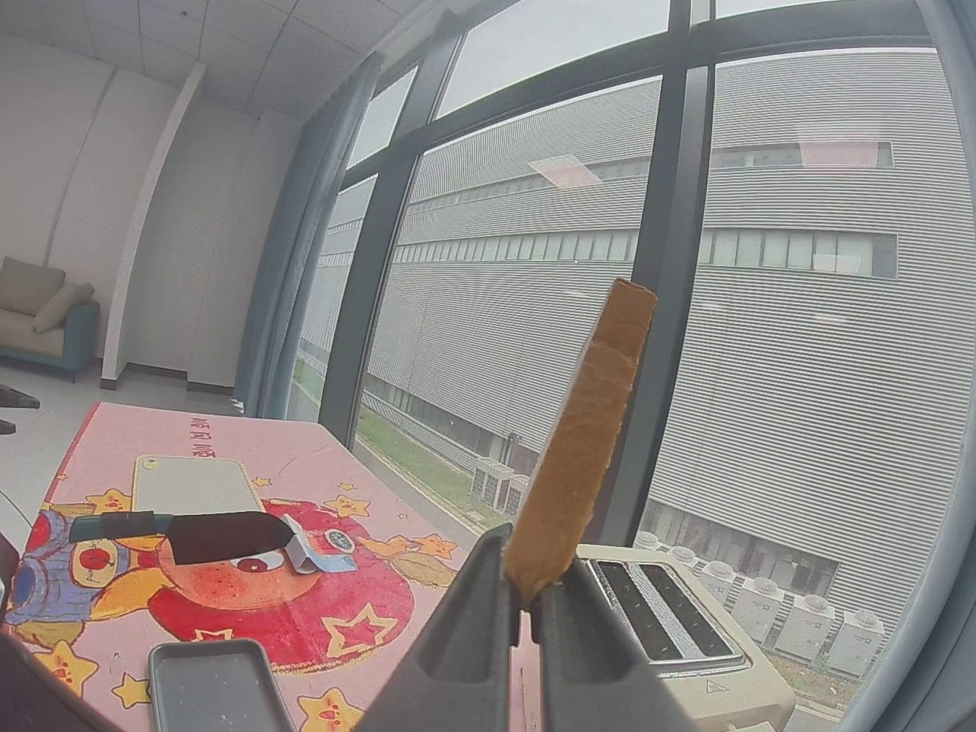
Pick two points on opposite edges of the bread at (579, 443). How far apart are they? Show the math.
Real size ≈ 1.3 cm
Opposite edges: (552, 433), (612, 457)
Size in the image = √((612 - 552)² + (457 - 433)²) = 65 px
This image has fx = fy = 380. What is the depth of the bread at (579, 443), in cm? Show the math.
Distance from the camera = focal length × real size / size in the image = 380 × 1.3 / 65 = 7.6 cm
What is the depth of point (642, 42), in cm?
86.0
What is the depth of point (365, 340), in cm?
175.6
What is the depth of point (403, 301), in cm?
157.4
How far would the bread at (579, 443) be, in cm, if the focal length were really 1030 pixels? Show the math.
Distance from the camera = focal length × real size / size in the image = 1030 × 1.3 / 65 = 20.6 cm
